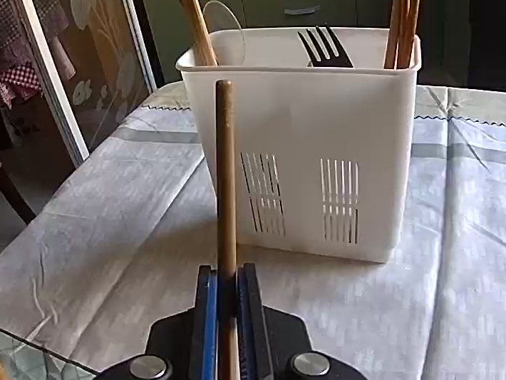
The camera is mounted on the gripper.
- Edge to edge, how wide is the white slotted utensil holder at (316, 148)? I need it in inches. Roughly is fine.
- Just about 5 in.
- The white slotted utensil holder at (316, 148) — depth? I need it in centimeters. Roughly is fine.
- Roughly 26 cm from the viewpoint.
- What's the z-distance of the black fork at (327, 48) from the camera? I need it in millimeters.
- The depth is 279 mm.
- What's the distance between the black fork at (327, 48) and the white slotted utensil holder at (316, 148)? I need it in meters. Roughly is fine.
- Somewhere around 0.07 m.
